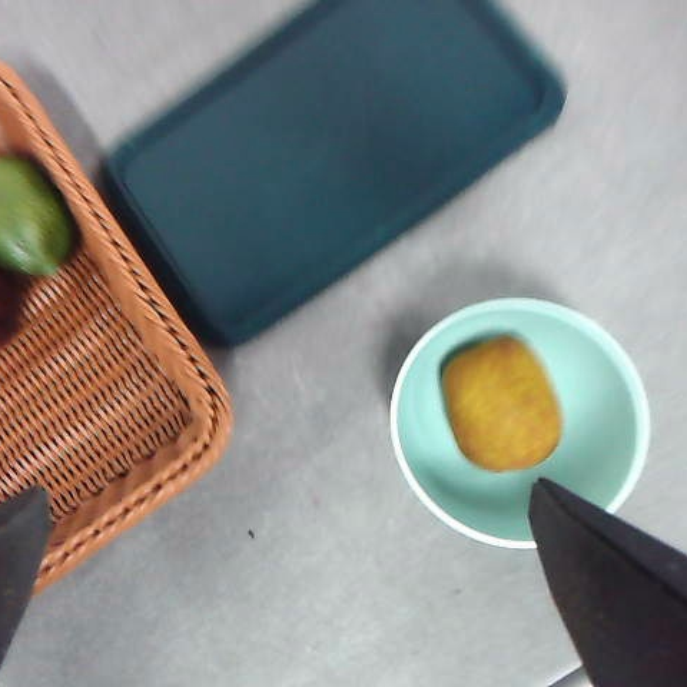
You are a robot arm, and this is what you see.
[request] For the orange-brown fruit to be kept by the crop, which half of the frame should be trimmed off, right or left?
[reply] left
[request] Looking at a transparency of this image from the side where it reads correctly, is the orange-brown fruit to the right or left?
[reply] right
